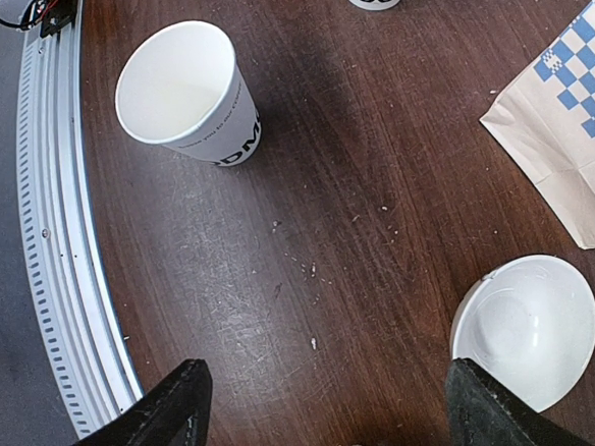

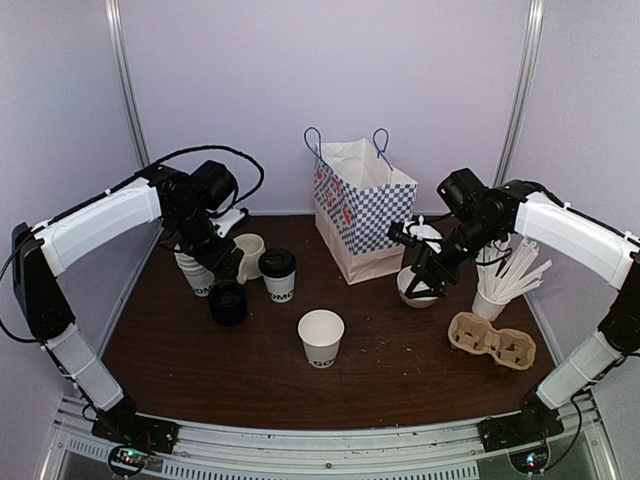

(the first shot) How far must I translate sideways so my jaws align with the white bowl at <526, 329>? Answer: 16.5 centimetres to the right.
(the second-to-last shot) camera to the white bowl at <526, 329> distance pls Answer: 23.6 centimetres.
